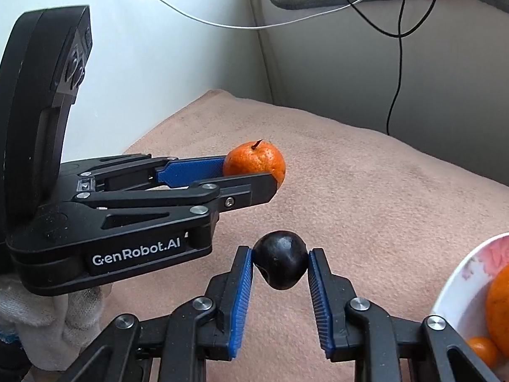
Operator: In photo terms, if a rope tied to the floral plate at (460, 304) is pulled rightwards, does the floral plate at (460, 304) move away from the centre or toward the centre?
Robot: Away from the centre
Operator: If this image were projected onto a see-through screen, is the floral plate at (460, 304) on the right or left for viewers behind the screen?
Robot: Left
